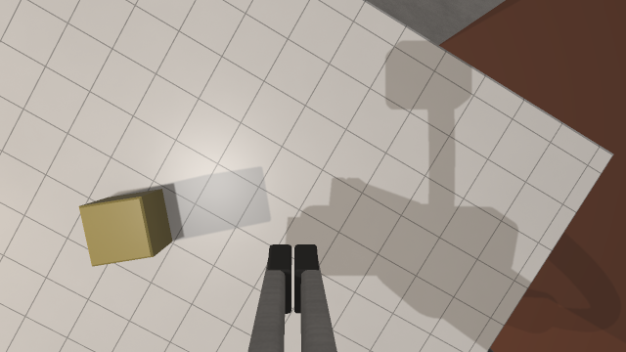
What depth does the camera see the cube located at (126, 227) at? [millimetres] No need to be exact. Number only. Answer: 223
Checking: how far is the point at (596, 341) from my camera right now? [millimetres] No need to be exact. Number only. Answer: 1248
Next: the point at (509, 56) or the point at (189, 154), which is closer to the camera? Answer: point at (189, 154)
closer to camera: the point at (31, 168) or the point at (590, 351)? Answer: point at (31, 168)
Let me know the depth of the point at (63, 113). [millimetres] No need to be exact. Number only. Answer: 251
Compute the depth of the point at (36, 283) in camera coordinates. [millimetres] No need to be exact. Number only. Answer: 261
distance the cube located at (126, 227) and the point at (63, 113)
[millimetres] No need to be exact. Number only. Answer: 92
